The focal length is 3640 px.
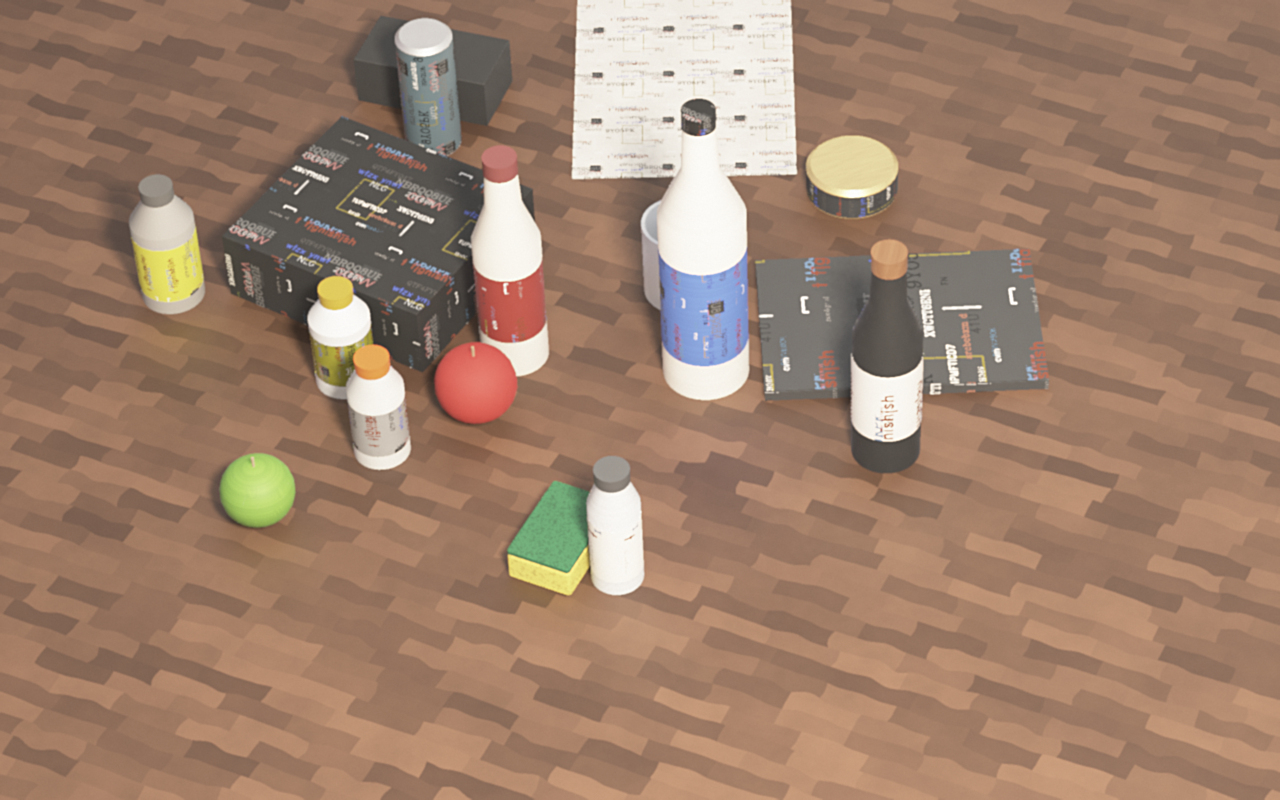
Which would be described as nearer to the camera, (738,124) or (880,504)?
(880,504)

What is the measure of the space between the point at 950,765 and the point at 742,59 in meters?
0.90

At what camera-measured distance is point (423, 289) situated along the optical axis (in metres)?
3.21

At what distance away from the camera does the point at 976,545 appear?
3.07 metres

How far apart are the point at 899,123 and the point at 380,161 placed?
501mm

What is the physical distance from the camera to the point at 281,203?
329.8 cm

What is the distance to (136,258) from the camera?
327.9 centimetres

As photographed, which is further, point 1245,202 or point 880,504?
point 1245,202

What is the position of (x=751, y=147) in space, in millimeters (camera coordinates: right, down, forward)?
(105, -238, 3441)

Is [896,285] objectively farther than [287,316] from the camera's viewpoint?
No

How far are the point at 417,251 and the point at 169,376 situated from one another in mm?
248

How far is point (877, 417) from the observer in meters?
3.09

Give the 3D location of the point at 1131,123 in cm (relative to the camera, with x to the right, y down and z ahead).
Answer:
(46.5, -26.2, 344.7)

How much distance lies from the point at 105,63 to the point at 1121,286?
1.02m

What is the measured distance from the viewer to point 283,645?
3.02 metres

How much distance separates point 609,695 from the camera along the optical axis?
2966 mm

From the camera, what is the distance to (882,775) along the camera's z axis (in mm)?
2897
